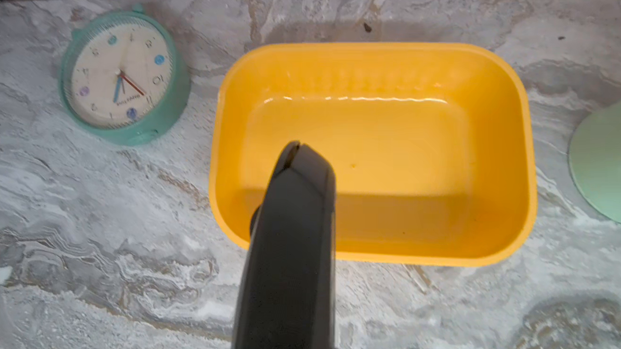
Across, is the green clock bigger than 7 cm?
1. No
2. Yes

2. Yes

